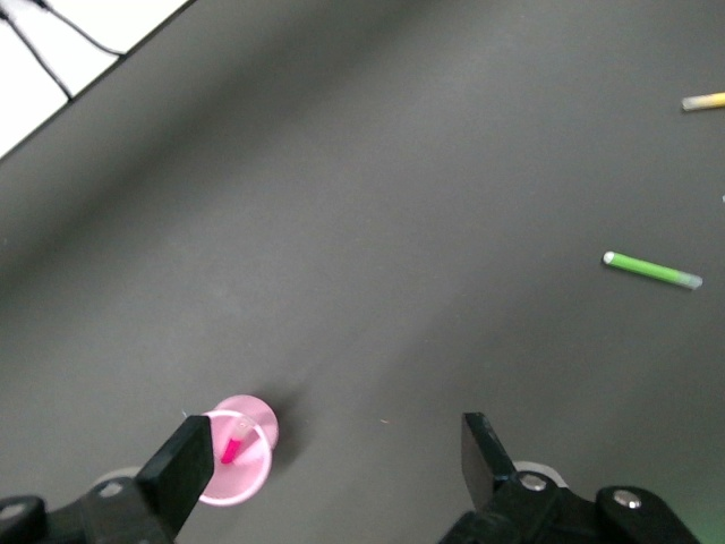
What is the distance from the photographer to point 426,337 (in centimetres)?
54.5

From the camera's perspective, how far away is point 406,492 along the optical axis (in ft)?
1.738

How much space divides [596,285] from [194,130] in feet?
1.796

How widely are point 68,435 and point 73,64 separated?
447mm

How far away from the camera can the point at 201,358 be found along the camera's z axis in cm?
52.1

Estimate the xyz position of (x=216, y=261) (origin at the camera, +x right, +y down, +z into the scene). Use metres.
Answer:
(-0.180, -0.019, 0.530)

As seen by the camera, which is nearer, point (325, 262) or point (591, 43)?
point (325, 262)

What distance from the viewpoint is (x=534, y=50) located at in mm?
584

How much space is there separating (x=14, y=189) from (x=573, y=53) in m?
0.731

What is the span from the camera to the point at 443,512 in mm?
532

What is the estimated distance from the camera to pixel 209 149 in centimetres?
54.0

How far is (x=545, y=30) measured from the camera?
0.587m

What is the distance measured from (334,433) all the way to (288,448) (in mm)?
57

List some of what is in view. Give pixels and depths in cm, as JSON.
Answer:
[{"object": "pink cup", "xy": [250, 483], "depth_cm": 43.4}, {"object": "pink marker", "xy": [232, 448], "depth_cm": 48.7}]

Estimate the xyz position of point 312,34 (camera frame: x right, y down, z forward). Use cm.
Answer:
(-6.9, -31.1, 56.0)

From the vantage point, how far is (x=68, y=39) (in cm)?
53.7

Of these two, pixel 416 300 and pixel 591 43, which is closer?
pixel 416 300

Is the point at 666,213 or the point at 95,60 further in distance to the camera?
the point at 666,213
